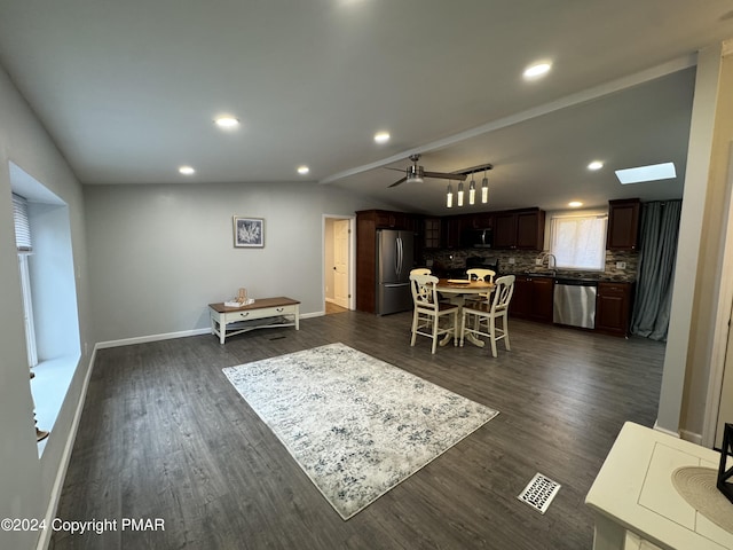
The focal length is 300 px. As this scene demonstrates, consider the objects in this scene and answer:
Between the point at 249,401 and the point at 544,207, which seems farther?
the point at 544,207

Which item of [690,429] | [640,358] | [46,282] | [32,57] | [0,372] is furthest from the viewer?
[640,358]

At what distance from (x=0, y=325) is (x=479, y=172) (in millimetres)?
4811

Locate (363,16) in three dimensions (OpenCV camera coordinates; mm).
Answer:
(-13, -1148, 1343)

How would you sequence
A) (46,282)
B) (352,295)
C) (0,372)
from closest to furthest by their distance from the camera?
(0,372) → (46,282) → (352,295)

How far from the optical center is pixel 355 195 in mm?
6469

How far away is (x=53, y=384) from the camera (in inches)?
86.0

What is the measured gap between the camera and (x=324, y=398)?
2.84 meters

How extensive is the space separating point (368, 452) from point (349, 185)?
483 centimetres

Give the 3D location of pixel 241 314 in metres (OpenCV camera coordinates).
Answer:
(-1.89, 0.59, 4.54)

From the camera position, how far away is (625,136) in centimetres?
308

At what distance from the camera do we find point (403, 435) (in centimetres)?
226

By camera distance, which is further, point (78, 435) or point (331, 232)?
point (331, 232)

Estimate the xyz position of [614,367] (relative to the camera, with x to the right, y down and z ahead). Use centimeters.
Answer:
(293, 109, 357)

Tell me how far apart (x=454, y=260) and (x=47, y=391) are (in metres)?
6.87

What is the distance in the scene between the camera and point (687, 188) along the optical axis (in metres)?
2.01

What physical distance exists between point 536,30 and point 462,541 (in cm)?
256

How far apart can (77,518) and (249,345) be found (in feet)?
9.13

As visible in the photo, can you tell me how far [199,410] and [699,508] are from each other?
3.01m

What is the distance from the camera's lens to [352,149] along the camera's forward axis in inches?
139

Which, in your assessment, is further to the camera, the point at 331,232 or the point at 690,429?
the point at 331,232

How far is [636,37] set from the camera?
1.70 m

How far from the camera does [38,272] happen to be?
2533 mm
